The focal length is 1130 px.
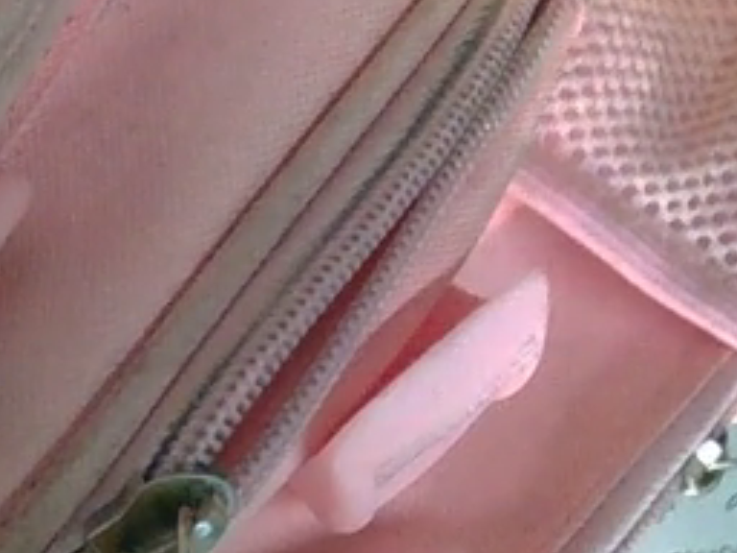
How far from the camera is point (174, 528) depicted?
113mm

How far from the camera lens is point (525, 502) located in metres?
0.160

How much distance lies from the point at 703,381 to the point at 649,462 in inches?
0.53

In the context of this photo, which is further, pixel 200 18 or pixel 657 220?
pixel 657 220

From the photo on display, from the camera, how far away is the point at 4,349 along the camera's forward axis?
117mm

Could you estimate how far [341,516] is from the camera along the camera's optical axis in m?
0.137

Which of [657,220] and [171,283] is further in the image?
[657,220]

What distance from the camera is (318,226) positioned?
0.409 ft

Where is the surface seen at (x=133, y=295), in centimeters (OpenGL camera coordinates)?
(-2.6, -0.2, -12.0)

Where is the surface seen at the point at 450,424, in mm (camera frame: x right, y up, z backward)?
(10, -18, -142)

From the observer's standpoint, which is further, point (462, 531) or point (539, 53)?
point (462, 531)

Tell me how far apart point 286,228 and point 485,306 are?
0.032m

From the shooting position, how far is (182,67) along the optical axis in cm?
12.7

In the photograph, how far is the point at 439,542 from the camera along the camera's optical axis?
157 mm

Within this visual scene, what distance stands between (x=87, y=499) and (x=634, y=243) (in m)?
0.082

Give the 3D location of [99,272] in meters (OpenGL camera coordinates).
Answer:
(-0.030, 0.000, -0.120)

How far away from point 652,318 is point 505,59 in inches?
1.98

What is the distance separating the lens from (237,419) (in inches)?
4.70

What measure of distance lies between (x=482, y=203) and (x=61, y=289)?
0.051m

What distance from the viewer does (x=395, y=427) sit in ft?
0.449
